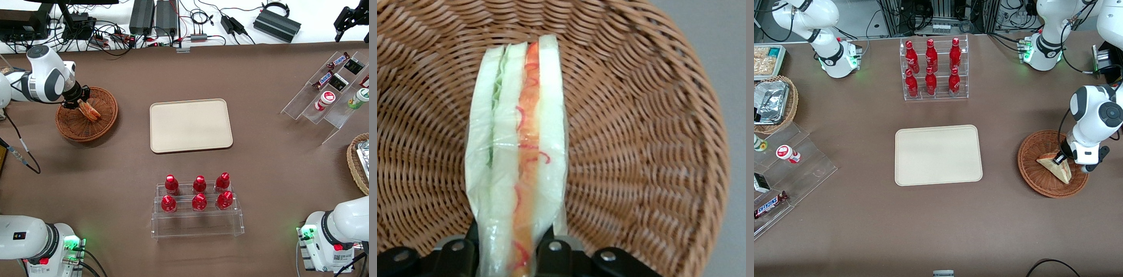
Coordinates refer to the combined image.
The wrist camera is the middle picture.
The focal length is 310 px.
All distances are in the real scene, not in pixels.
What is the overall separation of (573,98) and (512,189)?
4.50 inches

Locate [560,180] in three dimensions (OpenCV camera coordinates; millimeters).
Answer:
(-1, 18, 141)

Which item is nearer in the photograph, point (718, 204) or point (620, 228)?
point (718, 204)

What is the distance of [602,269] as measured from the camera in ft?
0.35

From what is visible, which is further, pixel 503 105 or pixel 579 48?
pixel 579 48

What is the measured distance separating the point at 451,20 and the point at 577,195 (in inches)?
6.22

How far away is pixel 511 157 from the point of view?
0.14 meters

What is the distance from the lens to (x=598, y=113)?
237 millimetres

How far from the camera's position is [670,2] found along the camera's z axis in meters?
0.25

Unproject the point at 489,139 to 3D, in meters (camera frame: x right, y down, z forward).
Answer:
(-0.034, 0.000, 0.144)

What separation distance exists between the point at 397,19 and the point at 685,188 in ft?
0.73

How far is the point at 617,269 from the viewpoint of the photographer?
10.6 cm

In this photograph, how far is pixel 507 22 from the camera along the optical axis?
21.8 centimetres

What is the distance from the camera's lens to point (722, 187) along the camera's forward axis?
21.3 centimetres

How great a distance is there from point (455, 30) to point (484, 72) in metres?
0.07

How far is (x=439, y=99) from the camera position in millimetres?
224

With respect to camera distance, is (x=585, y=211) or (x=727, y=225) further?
(x=727, y=225)
